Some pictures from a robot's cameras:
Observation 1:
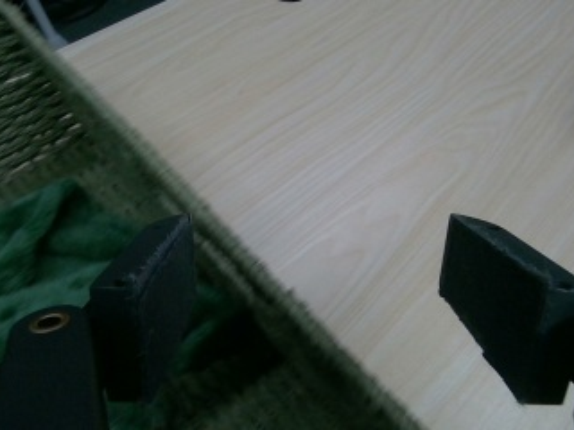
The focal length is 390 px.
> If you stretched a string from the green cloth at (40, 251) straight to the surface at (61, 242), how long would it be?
~1.4 centimeters.
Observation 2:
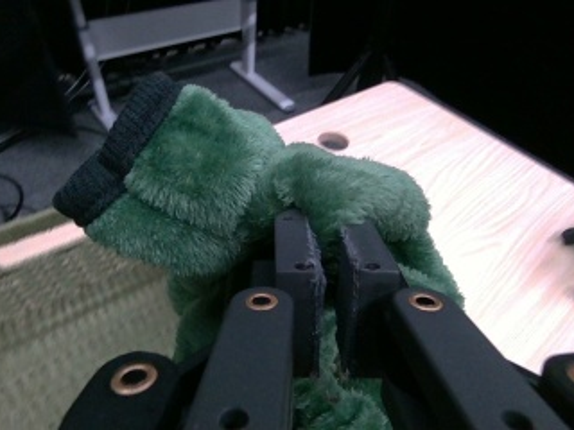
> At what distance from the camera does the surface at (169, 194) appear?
~11.9 centimeters.
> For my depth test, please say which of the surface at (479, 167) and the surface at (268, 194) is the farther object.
The surface at (479, 167).
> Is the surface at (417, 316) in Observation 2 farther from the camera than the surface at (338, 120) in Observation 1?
Nope.
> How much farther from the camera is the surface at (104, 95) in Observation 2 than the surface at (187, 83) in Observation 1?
128.3 centimeters.
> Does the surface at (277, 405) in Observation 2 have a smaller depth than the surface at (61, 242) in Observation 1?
Yep.
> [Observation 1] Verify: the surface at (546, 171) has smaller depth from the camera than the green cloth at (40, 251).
Nope.
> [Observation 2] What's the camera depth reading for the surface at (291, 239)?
~9.4 centimeters.
